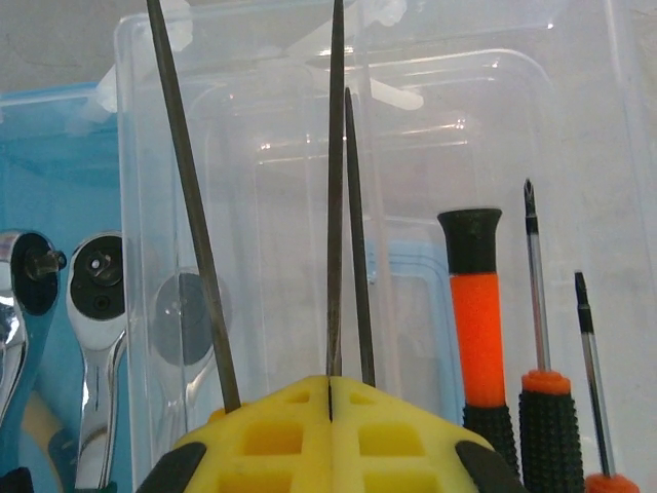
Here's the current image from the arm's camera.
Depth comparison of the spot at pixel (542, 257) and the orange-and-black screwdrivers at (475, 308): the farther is the spot at pixel (542, 257).
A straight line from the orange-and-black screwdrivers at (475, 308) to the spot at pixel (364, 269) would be 0.112 metres long.
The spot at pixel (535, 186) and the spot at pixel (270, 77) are 0.160 metres apart.
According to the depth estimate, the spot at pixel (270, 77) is 0.233 metres from the camera.
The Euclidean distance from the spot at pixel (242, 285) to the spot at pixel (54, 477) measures 0.114 metres.
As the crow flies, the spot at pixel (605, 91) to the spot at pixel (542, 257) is 0.098 metres.
